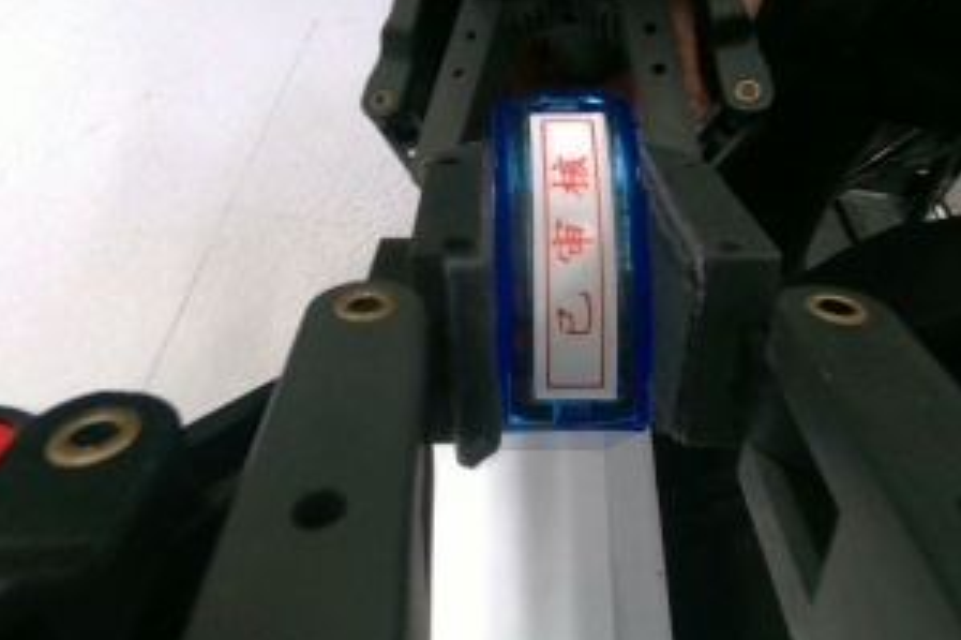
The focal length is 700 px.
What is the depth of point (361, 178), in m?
0.364
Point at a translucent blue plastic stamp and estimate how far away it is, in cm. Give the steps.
Pixel: (573, 278)
Endpoints: (566, 94), (578, 425)
Apparent size = sqrt((578 - 566)^2 + (425 - 94)^2) = 331 px
Real size ≈ 5.4 cm
Depth = focal length * real size / apparent size = 700 * 5.4 / 331 = 11.4 cm
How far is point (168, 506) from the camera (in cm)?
6.1
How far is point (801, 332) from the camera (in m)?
0.075
